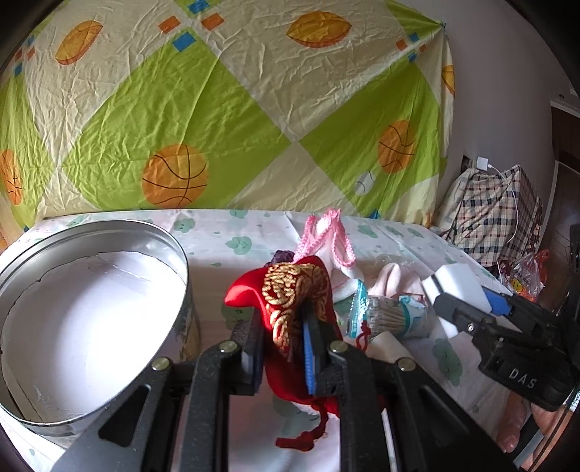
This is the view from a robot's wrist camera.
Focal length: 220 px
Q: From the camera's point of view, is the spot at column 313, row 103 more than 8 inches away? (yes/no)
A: yes
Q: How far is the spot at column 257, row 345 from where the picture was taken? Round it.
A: About 3 inches.
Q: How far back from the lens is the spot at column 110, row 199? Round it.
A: The depth is 15 inches.
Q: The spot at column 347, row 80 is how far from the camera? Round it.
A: It's 15 inches away.
